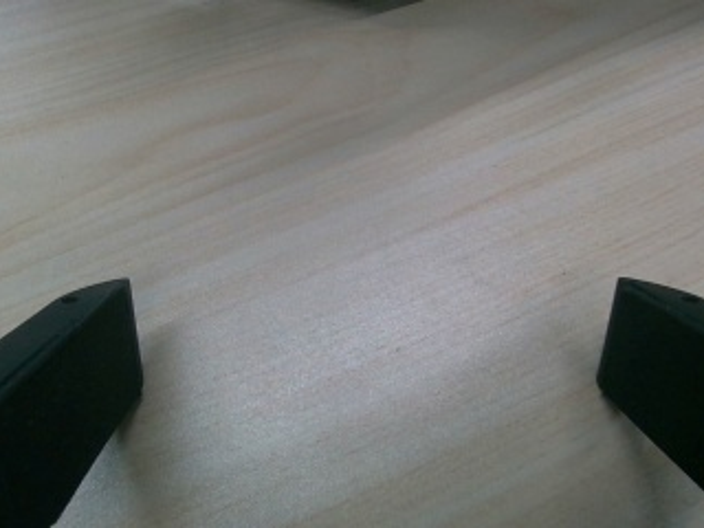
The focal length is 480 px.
Input: Estimate the distance between the camera and point (683, 361). (in cm)
Output: 8 cm
Input: distance between point (106, 260) and point (194, 344) in cm?
Output: 4 cm
Input: What is the true 3D distance from point (498, 113) to point (683, 361) in cm?
Output: 11 cm
Input: Given 30 cm, is point (106, 260) nearer the camera than that? True or false?
Output: true
Input: Can you tell me which is farther away, point (480, 447) or point (383, 47)?
Output: point (383, 47)
Input: From where this photo was taken, how far away is point (498, 113) in cm?
Output: 16 cm
Input: What's the camera depth reading for point (18, 298) in cm?
Output: 12 cm
Input: Can you tell how far point (194, 344) is from the camera in cm?
Output: 12 cm
